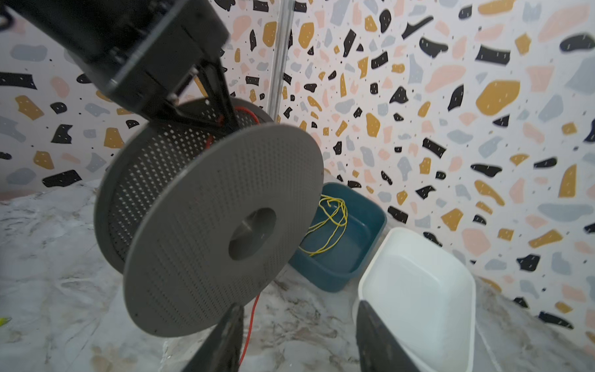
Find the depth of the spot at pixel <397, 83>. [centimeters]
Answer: I'd say 53.5 cm.
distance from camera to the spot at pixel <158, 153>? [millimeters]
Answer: About 170 mm.
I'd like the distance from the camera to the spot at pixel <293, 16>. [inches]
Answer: It's about 26.5 in away.
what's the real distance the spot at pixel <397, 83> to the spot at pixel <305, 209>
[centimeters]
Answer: Somewhere around 44.4 cm.
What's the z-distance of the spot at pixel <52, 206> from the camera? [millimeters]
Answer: Close to 410 mm.
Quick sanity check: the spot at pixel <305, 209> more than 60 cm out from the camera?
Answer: no
